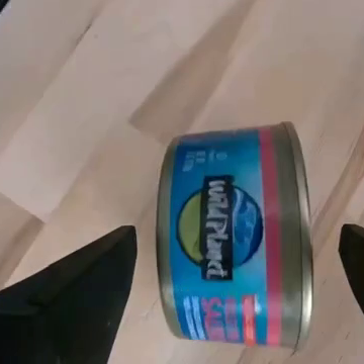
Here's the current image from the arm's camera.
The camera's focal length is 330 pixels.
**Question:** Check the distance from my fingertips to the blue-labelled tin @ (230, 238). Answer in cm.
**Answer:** 1.6

